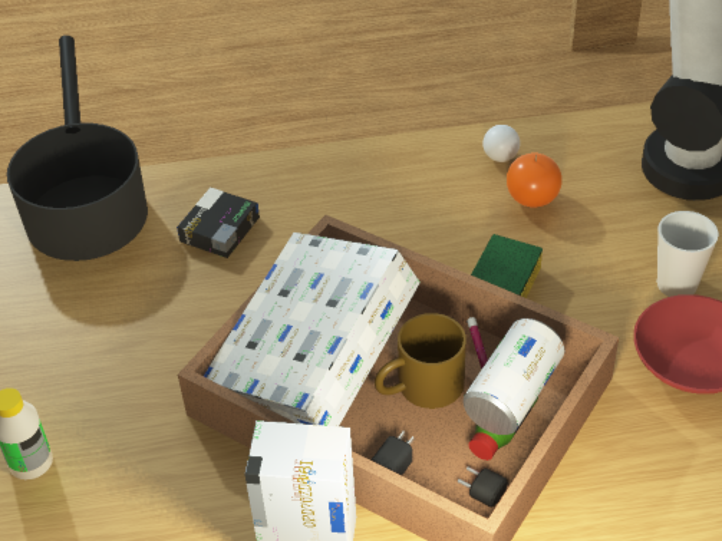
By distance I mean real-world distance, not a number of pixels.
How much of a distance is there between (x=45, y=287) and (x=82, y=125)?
0.764 feet

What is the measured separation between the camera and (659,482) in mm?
1373

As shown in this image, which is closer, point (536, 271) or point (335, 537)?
point (335, 537)

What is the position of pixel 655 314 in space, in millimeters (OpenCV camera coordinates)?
(354, 54, 1509)

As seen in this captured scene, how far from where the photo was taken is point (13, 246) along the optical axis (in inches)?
65.63

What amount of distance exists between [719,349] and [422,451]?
384 millimetres

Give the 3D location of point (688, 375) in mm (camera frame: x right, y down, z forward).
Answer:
(383, 123, 1469)

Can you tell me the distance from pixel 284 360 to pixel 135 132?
1610 mm

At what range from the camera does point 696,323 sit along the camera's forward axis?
151.5cm

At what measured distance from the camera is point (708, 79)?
156.7 cm

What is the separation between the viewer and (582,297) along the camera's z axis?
5.134ft

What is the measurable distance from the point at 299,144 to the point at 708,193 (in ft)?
4.328

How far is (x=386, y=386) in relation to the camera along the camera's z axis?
1441 millimetres

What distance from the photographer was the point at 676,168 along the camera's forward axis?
1.671 metres

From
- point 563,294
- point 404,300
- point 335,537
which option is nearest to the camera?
point 335,537

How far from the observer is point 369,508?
1360 mm

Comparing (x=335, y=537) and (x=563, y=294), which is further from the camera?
(x=563, y=294)
